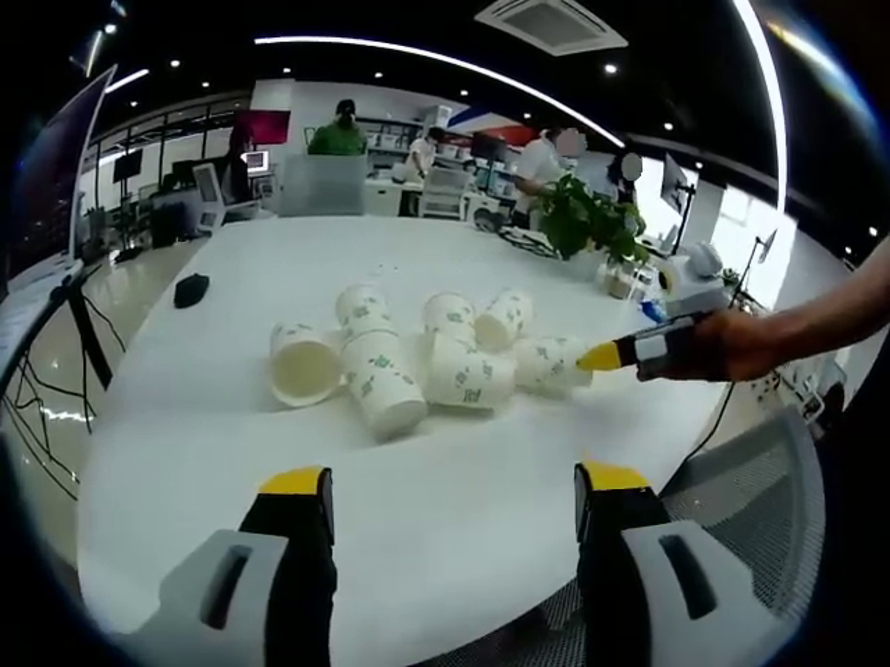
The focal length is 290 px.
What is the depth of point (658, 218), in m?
3.953
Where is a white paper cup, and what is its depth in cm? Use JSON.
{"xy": [381, 382], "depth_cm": 24.3}
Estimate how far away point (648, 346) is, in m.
0.249
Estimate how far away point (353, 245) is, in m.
0.719
